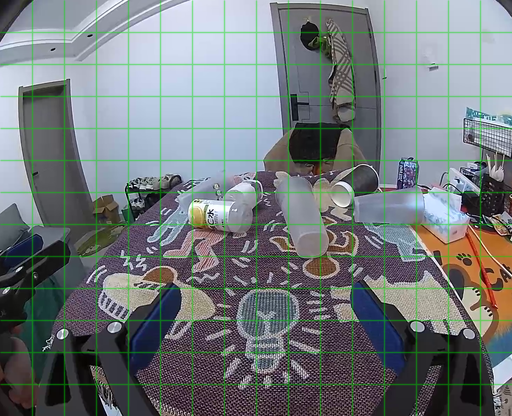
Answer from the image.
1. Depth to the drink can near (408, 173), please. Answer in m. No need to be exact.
~0.49 m
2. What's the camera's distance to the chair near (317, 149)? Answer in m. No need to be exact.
~1.05 m
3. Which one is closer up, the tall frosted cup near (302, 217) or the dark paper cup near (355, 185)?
The tall frosted cup
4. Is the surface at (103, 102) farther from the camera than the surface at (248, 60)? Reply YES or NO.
YES
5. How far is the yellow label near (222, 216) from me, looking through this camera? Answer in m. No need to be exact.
~0.41 m
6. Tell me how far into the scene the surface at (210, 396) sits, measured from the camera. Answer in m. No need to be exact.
~0.15 m
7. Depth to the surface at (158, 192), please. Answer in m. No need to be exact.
~2.03 m
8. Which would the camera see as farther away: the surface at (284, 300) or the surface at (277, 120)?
The surface at (277, 120)
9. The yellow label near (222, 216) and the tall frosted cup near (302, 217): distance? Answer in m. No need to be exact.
~0.16 m
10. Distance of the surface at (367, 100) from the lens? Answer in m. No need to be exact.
~1.52 m
